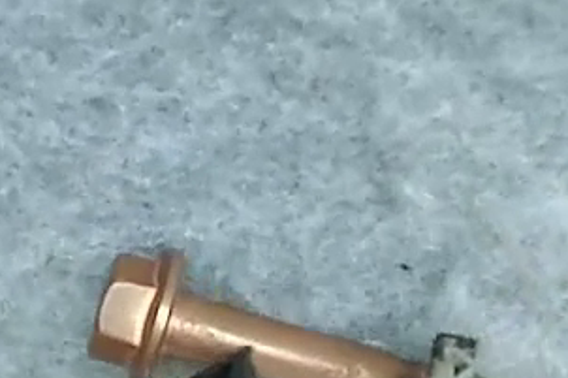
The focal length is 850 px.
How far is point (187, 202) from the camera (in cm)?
9.5
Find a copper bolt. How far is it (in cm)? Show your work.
Pixel: (256, 346)
Opposite edges: (98, 308), (384, 350)
Apparent size = √((384 − 98)² + (350 − 308)²) = 289 px
Real size ≈ 3.6 cm
Distance = focal length × real size ÷ apparent size = 850 × 3.6 ÷ 289 = 10.6 cm
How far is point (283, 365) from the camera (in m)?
0.11
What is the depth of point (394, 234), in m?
0.10
